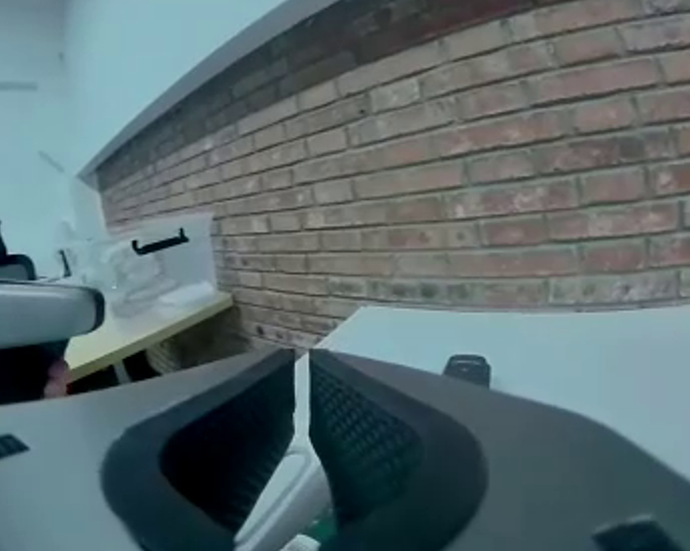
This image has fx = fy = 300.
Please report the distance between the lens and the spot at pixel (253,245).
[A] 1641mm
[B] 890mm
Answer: B
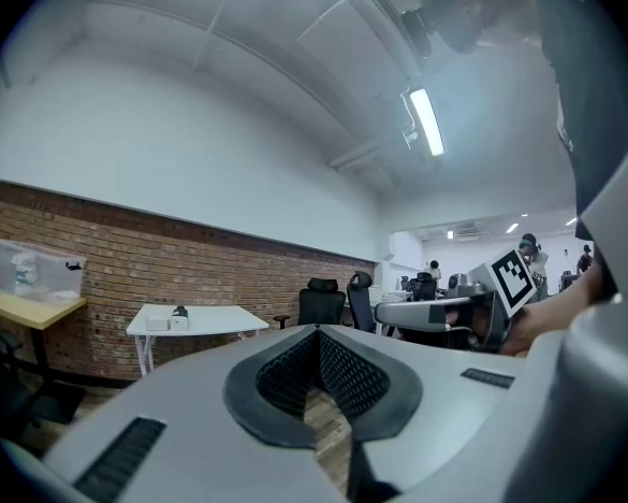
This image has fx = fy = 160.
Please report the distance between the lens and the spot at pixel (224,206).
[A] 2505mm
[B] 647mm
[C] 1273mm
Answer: C
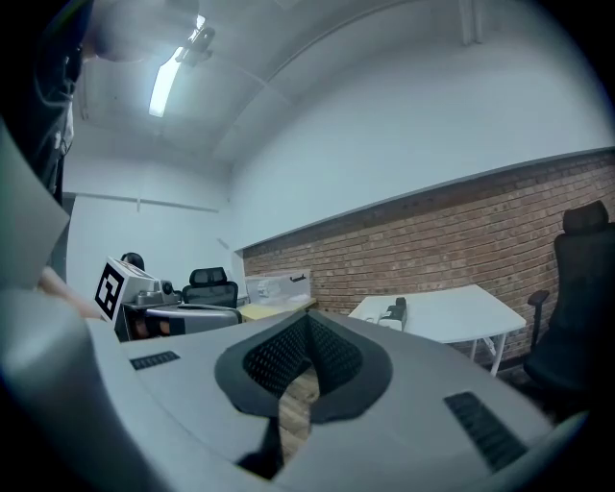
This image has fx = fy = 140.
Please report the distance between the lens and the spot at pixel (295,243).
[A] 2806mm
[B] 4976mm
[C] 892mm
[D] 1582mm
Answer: D
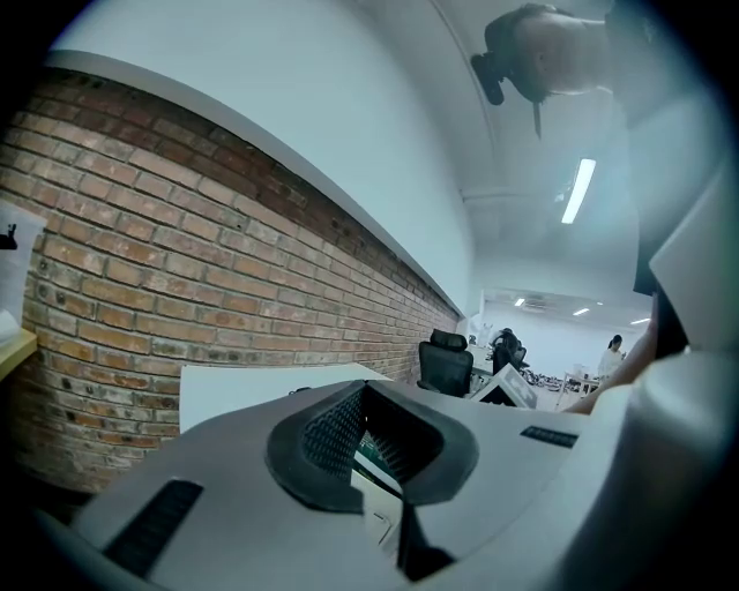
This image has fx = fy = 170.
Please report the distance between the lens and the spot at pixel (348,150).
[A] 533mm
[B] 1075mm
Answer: A
